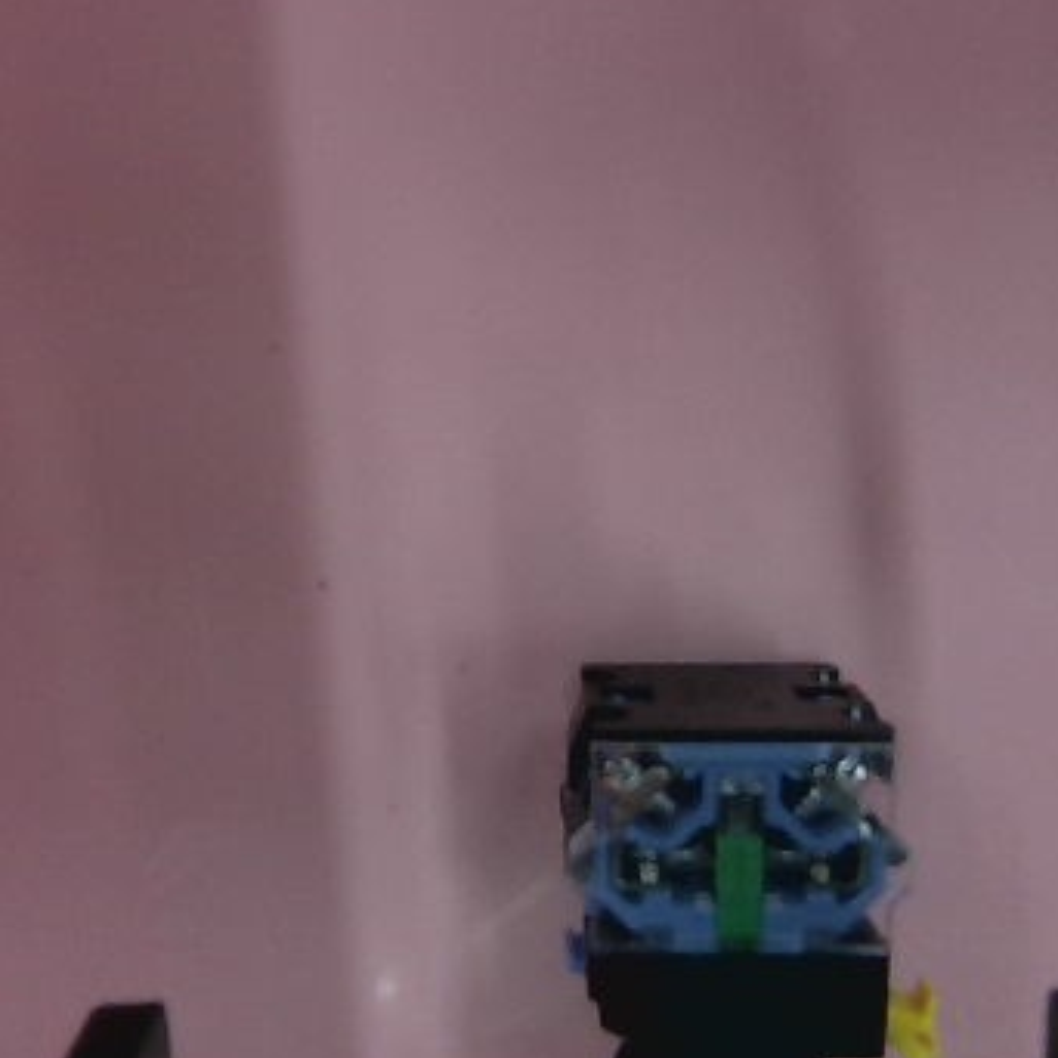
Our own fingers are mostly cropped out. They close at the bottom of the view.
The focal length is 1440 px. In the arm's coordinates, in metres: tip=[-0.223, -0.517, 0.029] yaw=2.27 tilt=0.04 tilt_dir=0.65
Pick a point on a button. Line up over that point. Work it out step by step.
Button: pixel (731, 880)
Spot straight below the gripper: (599, 1029)
Error right in the image ≈ 0.014 m
Error up in the image ≈ 0.018 m
Image right, in the arm's axes = (cos(yaw), sin(yaw)) = (cos(2.27), sin(2.27)) = (-0.644, 0.765)
Image up, in the arm's axes = (-sin(yaw), cos(yaw)) = (-0.765, -0.644)
Move = error right × image right + error up × image up = 0.014 × (-0.644, 0.765) + 0.018 × (-0.765, -0.644) = (-0.023, -0.001) m
New position = tip + move = (-0.223, -0.517) + (-0.023, -0.001) = (-0.246, -0.518) m
Length of the move = √((-0.023)² + (-0.001)²) = 0.023 m
Lined up already (within 0.02 m)? 0.023 ≥ 0.02, so no
